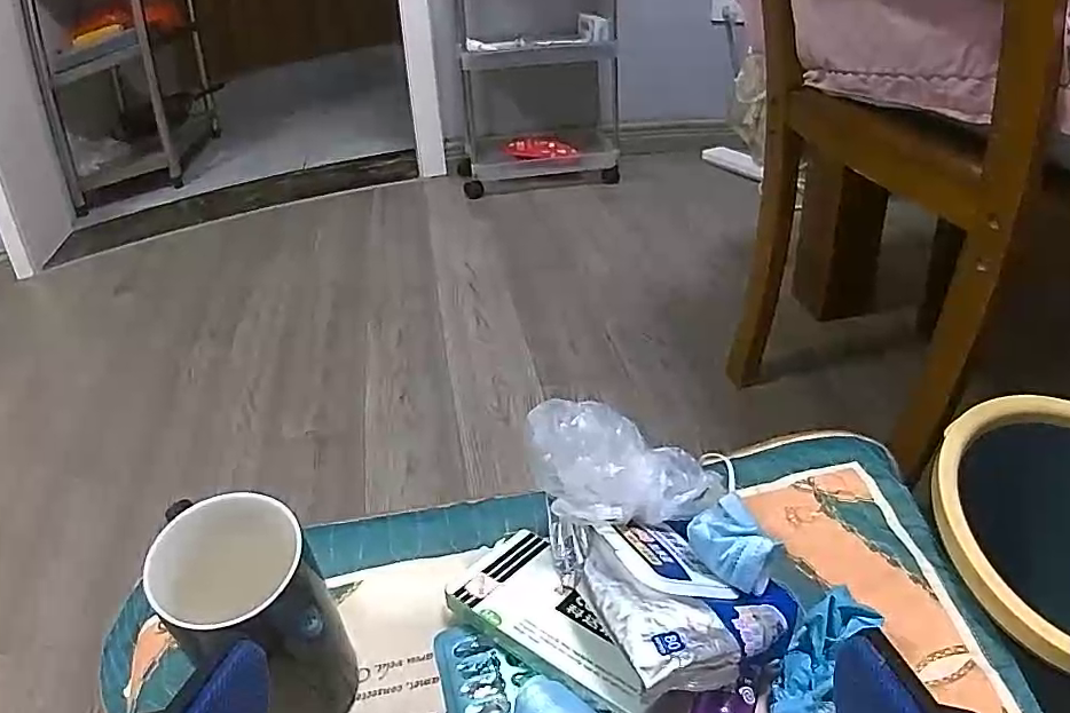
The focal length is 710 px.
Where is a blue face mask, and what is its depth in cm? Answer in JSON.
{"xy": [729, 539], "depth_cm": 34.0}
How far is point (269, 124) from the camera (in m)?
2.222
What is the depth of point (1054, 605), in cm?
53.7
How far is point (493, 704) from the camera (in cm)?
35.0
